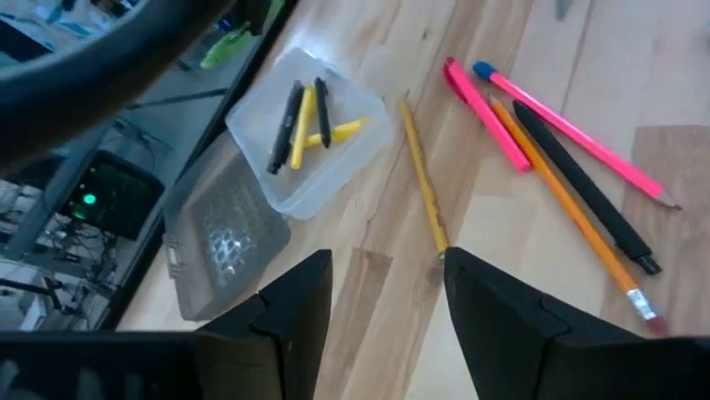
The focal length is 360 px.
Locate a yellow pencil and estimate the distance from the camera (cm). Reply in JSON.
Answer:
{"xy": [422, 182], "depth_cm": 28.1}

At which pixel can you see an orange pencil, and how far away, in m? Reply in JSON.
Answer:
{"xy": [572, 213], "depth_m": 0.207}

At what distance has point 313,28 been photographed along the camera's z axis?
52.1 cm

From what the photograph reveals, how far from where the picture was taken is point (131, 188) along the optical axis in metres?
2.628

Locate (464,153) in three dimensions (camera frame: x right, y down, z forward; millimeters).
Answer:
(82, -38, 276)

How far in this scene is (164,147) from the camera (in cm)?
302.1

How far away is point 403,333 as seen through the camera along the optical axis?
23.9 centimetres

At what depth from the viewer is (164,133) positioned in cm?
310.4

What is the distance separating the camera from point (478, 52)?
1.035 feet

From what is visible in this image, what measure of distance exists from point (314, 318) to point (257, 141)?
39.9cm

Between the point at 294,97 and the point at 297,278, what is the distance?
38.0cm

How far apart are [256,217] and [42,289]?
342.3 cm

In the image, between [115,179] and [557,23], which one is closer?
[557,23]

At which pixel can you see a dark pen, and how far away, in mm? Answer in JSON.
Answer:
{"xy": [582, 190], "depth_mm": 209}

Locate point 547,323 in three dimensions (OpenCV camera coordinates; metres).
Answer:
(0.033, 0.021, 0.062)

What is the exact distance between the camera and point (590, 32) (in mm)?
262

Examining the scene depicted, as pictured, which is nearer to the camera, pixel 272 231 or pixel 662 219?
pixel 662 219

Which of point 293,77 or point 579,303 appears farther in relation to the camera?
point 293,77

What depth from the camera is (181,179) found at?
47.9cm

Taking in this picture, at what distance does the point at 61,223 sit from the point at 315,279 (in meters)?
3.355
